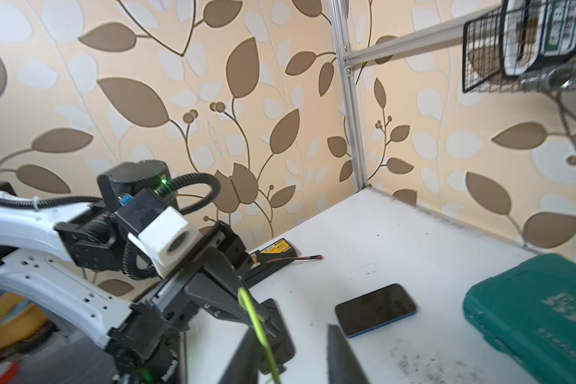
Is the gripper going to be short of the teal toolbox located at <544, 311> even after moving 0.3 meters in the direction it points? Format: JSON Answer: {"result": false}
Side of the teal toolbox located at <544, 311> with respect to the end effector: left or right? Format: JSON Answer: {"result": "right"}
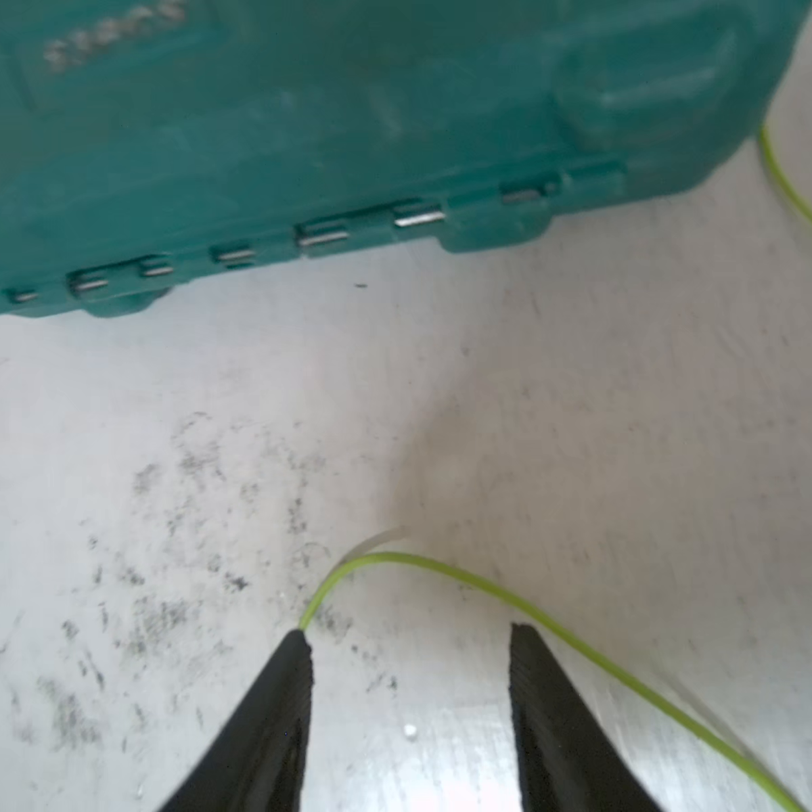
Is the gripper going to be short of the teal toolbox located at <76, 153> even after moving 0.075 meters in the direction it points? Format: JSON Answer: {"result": false}
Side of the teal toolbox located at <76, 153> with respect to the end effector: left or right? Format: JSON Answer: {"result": "left"}
